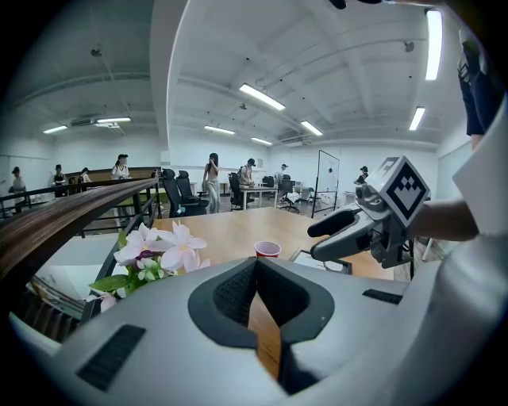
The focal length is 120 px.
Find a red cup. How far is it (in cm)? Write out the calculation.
Location: (267, 250)
Edges: (254, 249), (280, 249)
Apparent span = 280 - 254 = 26 px
True span ≈ 7.7 cm
Distance = focal length × true span / apparent span = 120 × 7.7 / 26 = 35.5 cm
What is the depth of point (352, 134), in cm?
371.1
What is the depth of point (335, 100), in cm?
255.6
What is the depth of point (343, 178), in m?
4.243
